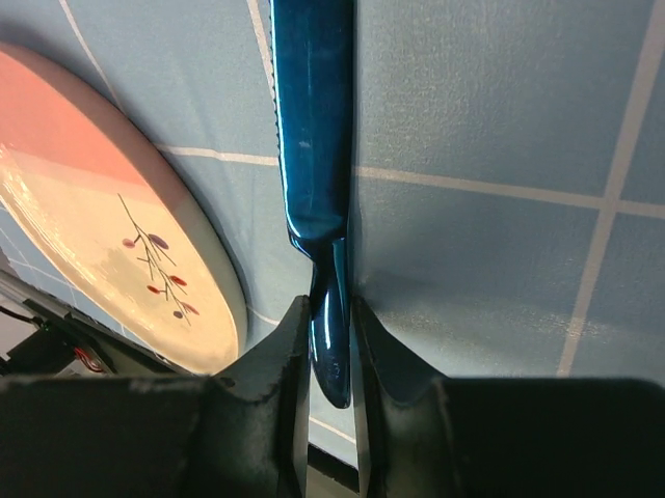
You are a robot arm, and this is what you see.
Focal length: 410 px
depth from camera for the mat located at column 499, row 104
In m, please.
The camera is 0.082 m from the mat located at column 499, row 104.
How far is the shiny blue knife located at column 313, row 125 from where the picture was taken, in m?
It's 0.101 m away.
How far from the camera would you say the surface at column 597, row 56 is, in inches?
Its depth is about 2.7 in.
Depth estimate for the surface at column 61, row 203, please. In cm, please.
23.6 cm.
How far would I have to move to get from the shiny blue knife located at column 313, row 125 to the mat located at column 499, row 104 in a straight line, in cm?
Roughly 4.3 cm.
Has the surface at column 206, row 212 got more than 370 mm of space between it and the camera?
No.
